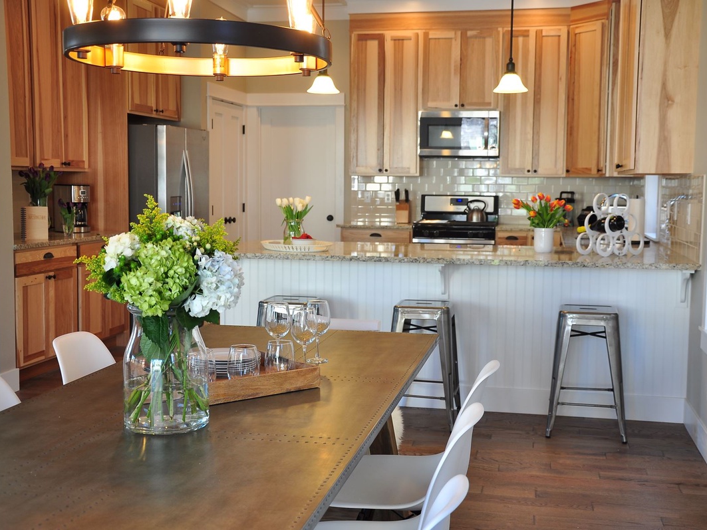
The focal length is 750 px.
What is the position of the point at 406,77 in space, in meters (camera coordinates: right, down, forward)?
(0.49, -1.72, 6.87)

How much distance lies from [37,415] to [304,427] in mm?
675

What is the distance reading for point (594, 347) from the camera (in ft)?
13.7

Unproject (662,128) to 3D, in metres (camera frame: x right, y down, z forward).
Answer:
(1.73, -0.76, 4.16)

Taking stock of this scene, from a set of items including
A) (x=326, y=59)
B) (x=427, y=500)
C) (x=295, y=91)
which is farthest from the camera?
(x=295, y=91)

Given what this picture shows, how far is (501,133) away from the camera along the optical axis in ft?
22.3

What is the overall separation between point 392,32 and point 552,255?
342 cm

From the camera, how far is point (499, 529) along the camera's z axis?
2837 millimetres

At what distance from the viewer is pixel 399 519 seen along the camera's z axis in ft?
9.39

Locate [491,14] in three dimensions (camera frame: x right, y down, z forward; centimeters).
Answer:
(123, -224, 670)

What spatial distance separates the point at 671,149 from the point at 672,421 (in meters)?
1.51

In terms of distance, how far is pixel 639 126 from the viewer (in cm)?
423

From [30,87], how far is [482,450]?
12.1ft

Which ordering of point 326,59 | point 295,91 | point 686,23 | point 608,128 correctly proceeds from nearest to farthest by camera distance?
1. point 326,59
2. point 686,23
3. point 608,128
4. point 295,91

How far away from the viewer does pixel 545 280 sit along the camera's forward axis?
4.24 m

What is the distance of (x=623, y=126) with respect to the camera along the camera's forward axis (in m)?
4.84

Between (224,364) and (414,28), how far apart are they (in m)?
5.34

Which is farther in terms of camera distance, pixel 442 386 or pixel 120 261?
pixel 442 386

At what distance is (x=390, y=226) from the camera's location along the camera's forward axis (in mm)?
6974

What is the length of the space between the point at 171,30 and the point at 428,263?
2602mm

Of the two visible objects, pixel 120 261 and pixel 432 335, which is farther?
pixel 432 335

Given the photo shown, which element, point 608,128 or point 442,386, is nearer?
point 442,386

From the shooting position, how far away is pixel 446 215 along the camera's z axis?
7289 millimetres
